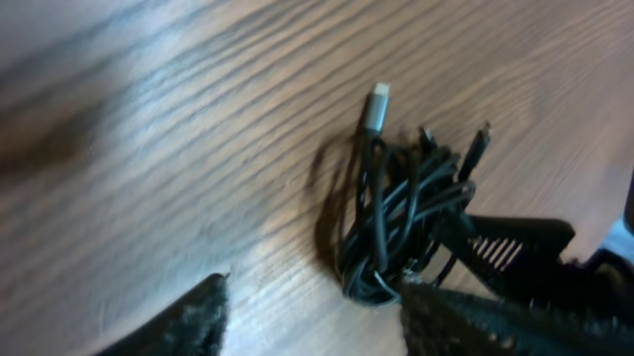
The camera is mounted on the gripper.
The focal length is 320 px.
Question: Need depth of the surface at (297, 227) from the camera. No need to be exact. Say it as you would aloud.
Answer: eighteen centimetres

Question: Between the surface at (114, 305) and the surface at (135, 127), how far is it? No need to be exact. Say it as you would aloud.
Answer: seven centimetres

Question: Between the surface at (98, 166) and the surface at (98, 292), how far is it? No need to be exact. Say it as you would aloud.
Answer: five centimetres

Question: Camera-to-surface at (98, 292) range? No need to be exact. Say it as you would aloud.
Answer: thirteen centimetres

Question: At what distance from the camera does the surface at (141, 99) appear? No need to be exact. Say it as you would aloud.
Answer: twelve centimetres

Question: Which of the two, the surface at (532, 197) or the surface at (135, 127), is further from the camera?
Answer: the surface at (532, 197)

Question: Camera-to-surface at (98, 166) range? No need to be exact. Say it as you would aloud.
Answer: twelve centimetres

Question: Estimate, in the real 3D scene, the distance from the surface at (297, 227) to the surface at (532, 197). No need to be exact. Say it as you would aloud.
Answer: thirty-one centimetres

